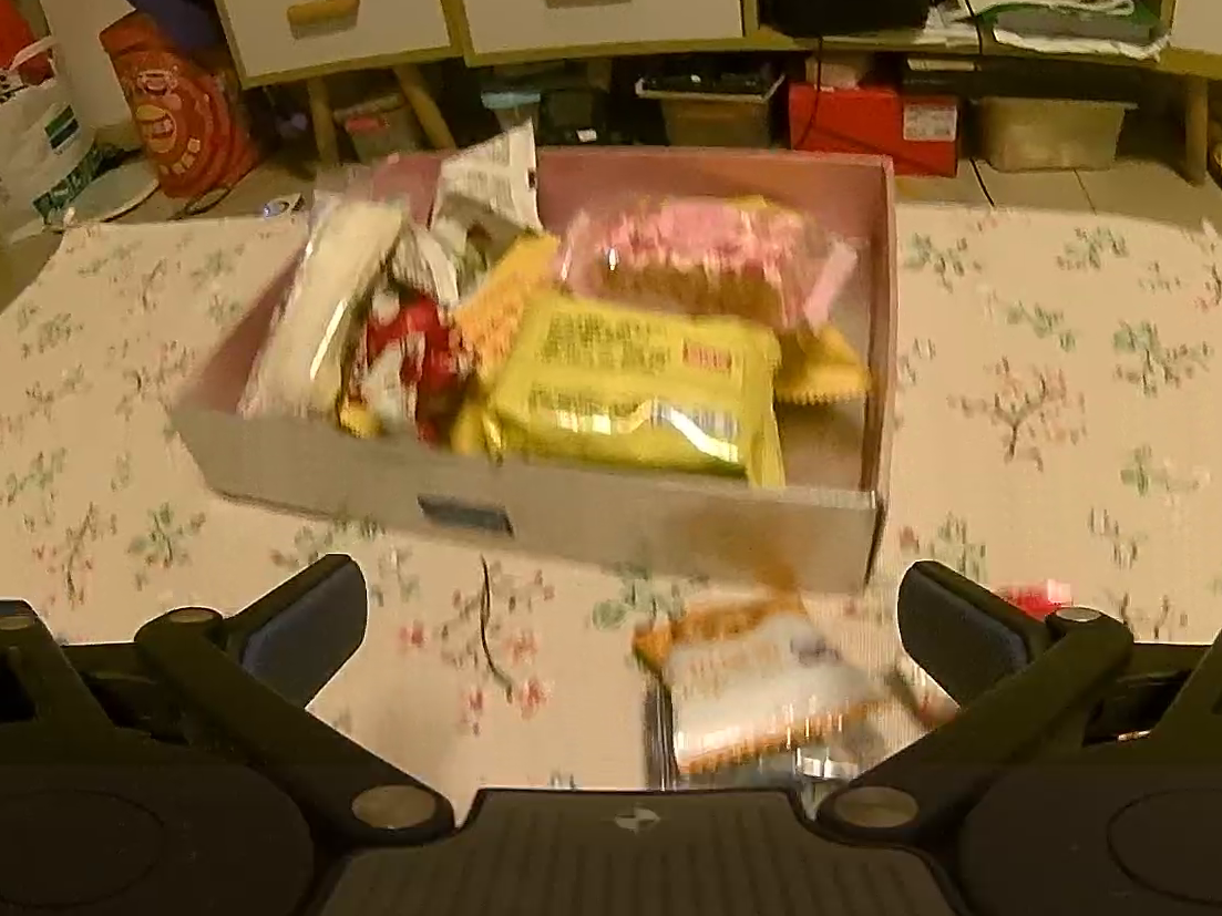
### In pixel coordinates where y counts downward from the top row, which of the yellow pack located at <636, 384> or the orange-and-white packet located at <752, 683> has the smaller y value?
The yellow pack

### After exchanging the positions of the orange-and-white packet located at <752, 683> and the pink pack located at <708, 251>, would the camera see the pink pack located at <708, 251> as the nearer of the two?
Yes

